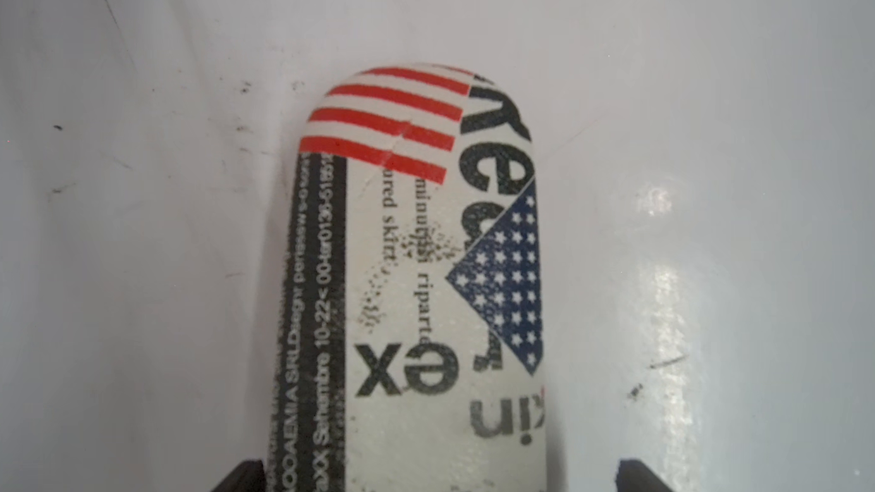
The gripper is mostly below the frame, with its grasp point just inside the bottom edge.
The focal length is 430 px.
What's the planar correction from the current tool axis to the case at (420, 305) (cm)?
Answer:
Left by 0.5 cm / up by 3.8 cm.
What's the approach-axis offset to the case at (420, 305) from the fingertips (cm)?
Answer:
1.2 cm.
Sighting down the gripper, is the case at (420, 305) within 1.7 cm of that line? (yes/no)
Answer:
No.
